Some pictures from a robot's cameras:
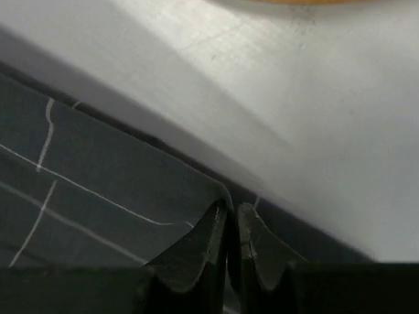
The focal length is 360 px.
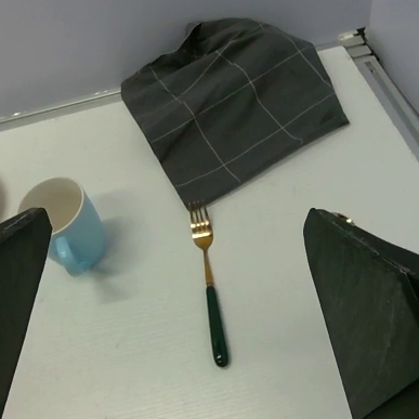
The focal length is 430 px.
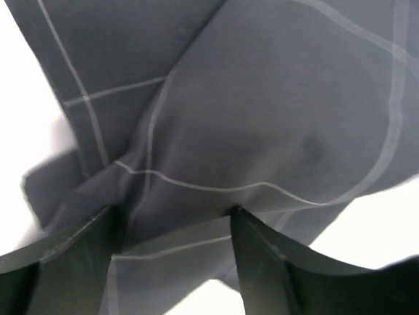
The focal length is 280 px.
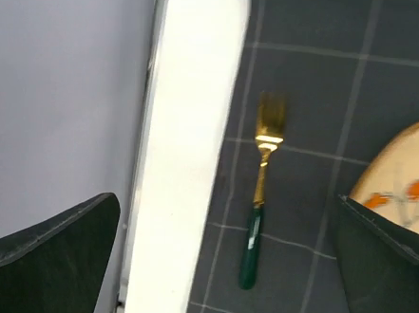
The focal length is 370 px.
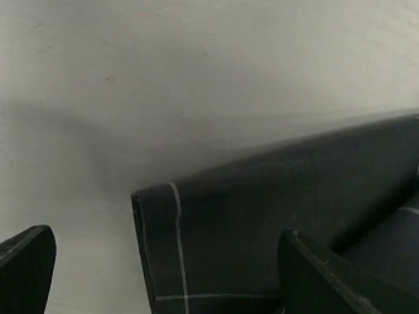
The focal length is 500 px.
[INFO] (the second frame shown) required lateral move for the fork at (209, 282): right
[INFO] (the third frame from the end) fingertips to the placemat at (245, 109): 2.5 inches
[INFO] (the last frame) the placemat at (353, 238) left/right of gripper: right
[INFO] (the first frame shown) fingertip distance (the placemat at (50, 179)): 4.0 inches
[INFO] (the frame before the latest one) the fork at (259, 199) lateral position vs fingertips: right: 1.0 inches
